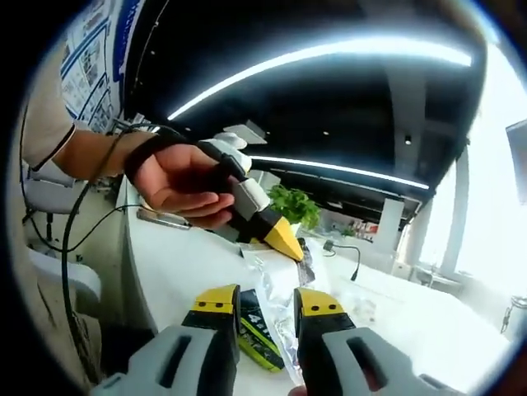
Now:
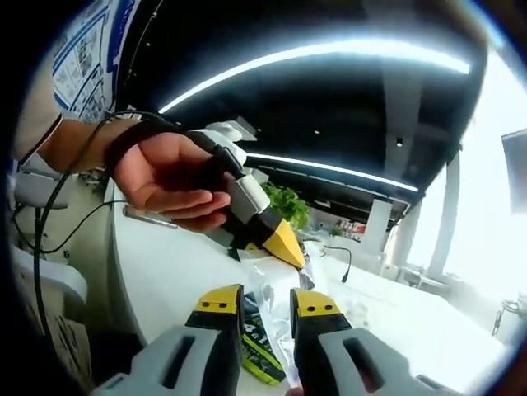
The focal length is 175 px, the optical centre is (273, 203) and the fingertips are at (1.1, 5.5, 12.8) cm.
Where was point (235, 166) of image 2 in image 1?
[238, 171]
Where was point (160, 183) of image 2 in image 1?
[174, 187]
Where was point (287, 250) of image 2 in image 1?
[285, 243]
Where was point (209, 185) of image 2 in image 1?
[216, 187]
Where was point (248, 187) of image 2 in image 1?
[249, 189]
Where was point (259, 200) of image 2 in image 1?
[259, 200]
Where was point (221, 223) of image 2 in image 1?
[227, 220]
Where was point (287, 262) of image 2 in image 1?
[286, 255]
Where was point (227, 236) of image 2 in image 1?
[233, 232]
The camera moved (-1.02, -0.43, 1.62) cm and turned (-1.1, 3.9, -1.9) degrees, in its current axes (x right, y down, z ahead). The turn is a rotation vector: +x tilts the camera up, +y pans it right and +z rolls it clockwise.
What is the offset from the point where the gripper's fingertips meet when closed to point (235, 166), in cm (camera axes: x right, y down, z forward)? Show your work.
Same point in image 1: (238, 171)
Lens distortion: small
With the camera's turn undone = (238, 171) rotated by (1.1, -3.9, 1.9) degrees = (226, 166)
Parallax in x = 226 - 235 = -9 px, too small to triangulate
Estimated depth: about 15.6 cm
Right of the camera: about -3.6 cm
Down from the camera: about -3.4 cm
Offset = (right, down, depth) - fingertips = (-3.6, -3.4, 15.6) - (1.1, 5.5, 12.8) = (-4.7, -8.9, 2.8) cm
Would closing now pinch that exact spot? no
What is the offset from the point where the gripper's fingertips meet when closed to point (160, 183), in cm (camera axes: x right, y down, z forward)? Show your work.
Same point in image 1: (174, 187)
Lens distortion: too large to triangulate
Estimated depth: about 14.6 cm
Right of the camera: about -11.3 cm
Down from the camera: about -2.0 cm
Offset = (right, down, depth) - fingertips = (-11.3, -2.0, 14.6) - (1.1, 5.5, 12.8) = (-12.4, -7.5, 1.8) cm
Would closing now pinch that exact spot? no
